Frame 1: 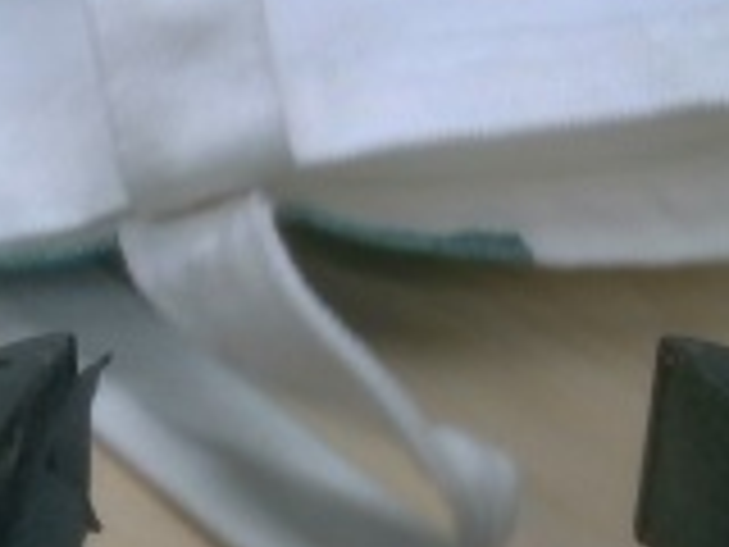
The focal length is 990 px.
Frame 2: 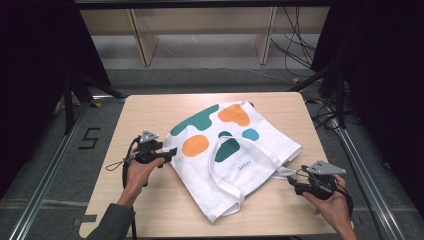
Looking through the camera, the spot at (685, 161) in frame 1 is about seventeen centimetres away.
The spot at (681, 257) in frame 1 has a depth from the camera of eighteen centimetres.
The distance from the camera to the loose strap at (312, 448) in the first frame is sixteen centimetres.
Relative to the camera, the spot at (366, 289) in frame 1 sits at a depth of eighteen centimetres.
